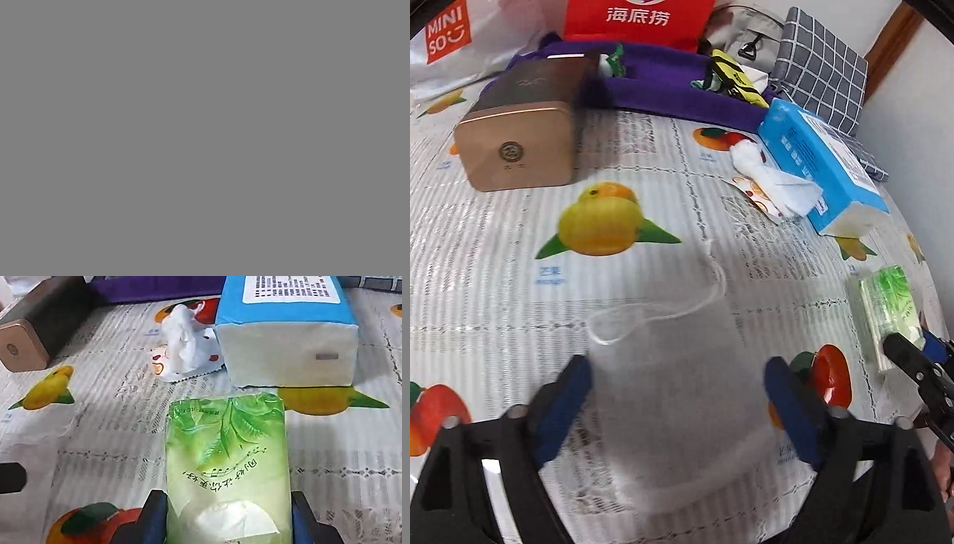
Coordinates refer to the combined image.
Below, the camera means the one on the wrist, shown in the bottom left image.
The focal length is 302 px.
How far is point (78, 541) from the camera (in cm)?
15.3
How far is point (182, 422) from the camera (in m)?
0.124
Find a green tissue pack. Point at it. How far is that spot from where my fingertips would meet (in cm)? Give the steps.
Where the fingertips would meet: at (229, 504), depth ≈ 12.9 cm
Green tissue pack: at (228, 475), depth ≈ 10.9 cm
Ahead = object depth - fingertip depth = 10.9 - 12.9 = -2.0 cm
Right of the fingertips ≈ -0.1 cm
Down from the fingertips ≈ -1.7 cm
Total distance = √(ahead² + right² + down²) = √((-2.0)² + (-0.1)² + (-1.7)²) = 2.6 cm
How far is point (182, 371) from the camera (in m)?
0.226
